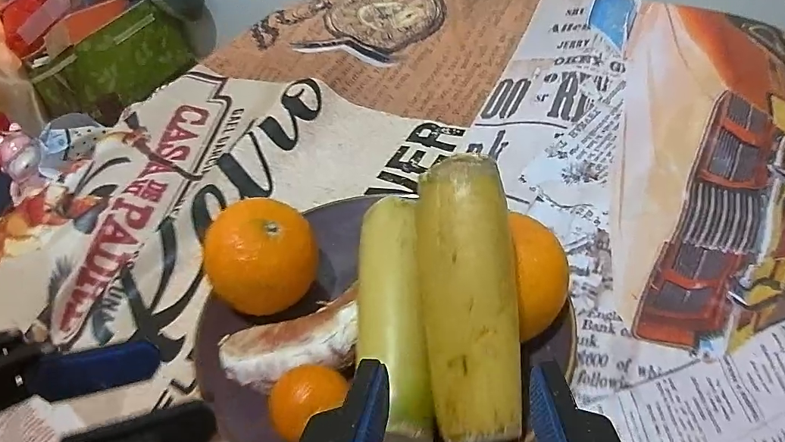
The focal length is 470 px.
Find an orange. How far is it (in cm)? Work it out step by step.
Position in the image: (542, 276)
Opposite edges: (536, 220), (547, 329)
Size in the image = √((547 − 536)² + (329 − 220)²) = 110 px
Real size ≈ 5.1 cm
Distance from the camera = focal length × real size ÷ size in the image = 470 × 5.1 ÷ 110 = 21.8 cm
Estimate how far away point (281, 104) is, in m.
0.37
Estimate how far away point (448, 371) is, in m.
0.16
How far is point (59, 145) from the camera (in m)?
0.51
